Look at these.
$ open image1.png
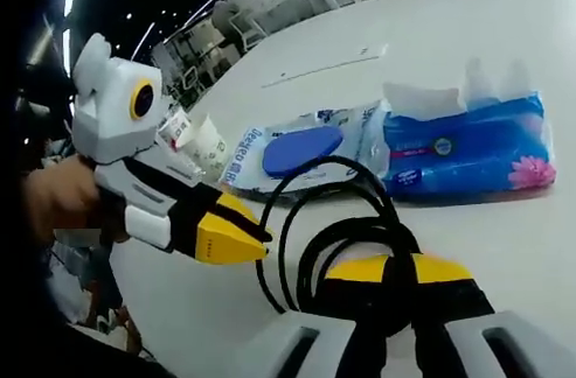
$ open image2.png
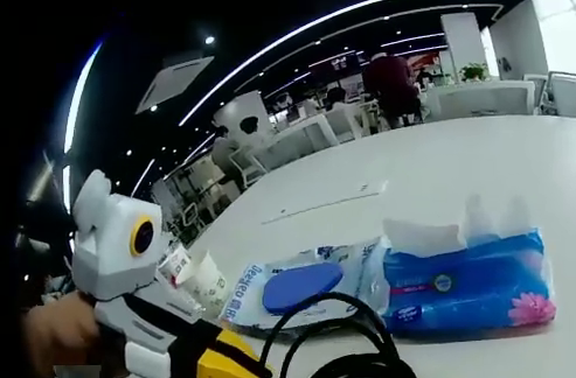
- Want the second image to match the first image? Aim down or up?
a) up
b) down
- b
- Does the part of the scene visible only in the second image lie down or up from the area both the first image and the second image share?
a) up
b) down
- a
